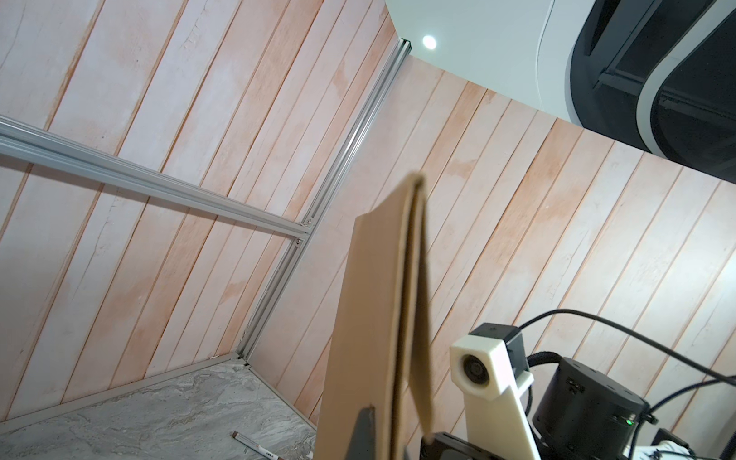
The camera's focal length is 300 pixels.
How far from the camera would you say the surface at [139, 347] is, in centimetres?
I'd estimate 58.8 cm.
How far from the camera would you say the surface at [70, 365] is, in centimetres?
I'd estimate 49.0 cm.
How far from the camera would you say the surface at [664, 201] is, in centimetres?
I'd estimate 65.9 cm.
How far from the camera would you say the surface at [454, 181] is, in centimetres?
I'd estimate 80.5 cm.
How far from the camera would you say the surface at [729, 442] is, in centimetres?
I'd estimate 55.0 cm.
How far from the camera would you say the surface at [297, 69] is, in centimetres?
I'd estimate 63.8 cm.
